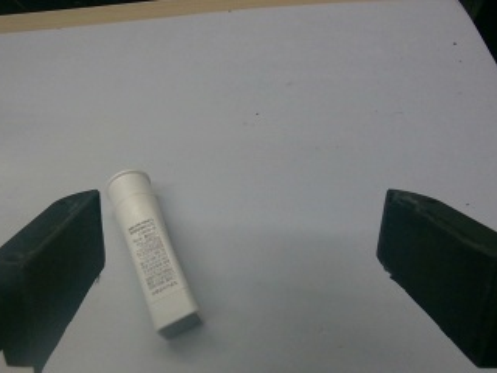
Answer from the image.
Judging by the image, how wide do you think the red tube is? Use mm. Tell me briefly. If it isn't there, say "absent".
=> absent
